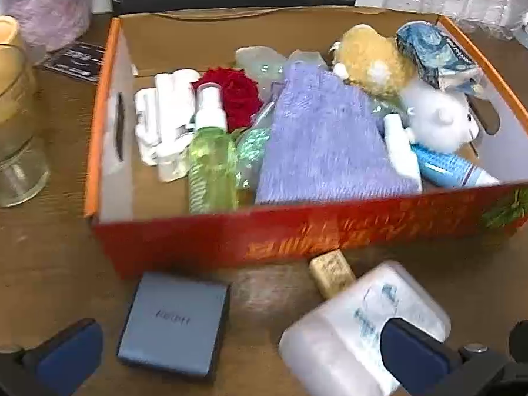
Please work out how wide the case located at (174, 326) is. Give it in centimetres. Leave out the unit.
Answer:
5.4
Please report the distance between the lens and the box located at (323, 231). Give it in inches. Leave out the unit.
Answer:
10.4
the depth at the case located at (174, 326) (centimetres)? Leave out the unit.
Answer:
23.4
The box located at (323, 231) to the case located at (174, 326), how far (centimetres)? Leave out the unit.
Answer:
10.4
